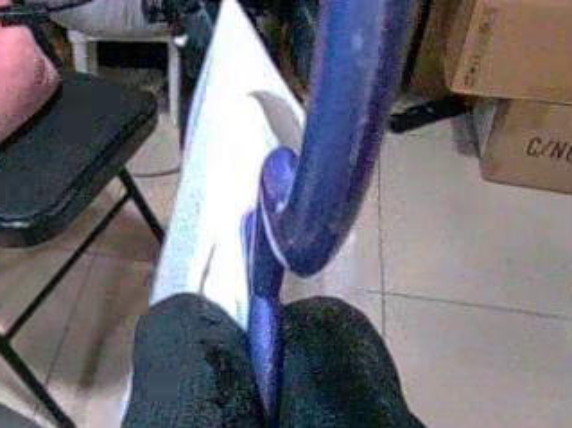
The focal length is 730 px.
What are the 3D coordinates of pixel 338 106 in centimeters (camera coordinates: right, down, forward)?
(0.4, -0.8, 5.7)

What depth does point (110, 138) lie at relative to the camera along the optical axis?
952mm

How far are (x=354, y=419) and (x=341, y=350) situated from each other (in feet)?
0.034

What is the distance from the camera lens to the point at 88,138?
95.0cm

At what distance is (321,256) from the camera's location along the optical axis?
2.64 inches

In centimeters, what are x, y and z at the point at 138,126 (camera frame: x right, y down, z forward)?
(-20.1, -11.9, 98.4)

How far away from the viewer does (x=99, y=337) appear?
44.59 inches

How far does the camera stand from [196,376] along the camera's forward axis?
70 millimetres

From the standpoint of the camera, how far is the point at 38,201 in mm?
865

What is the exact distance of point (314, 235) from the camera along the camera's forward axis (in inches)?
2.54

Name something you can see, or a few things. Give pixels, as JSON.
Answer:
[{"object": "hanger", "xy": [350, 56]}]

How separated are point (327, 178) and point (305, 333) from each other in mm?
25

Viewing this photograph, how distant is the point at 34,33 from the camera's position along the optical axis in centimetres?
98.9
